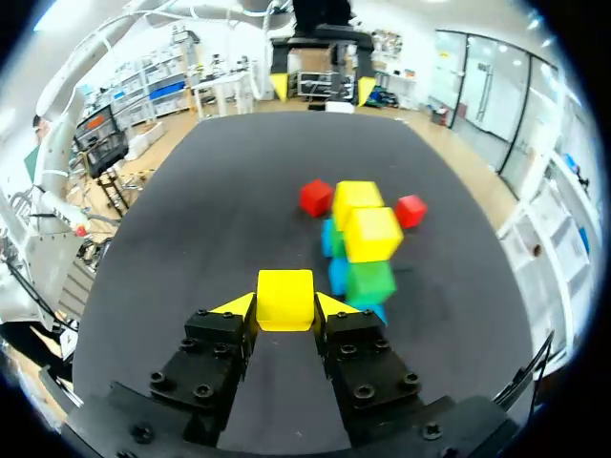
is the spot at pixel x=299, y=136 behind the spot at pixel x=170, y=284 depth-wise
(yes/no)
yes

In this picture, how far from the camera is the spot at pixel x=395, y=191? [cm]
29.7cm

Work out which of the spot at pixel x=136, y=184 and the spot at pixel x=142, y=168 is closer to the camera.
the spot at pixel x=136, y=184

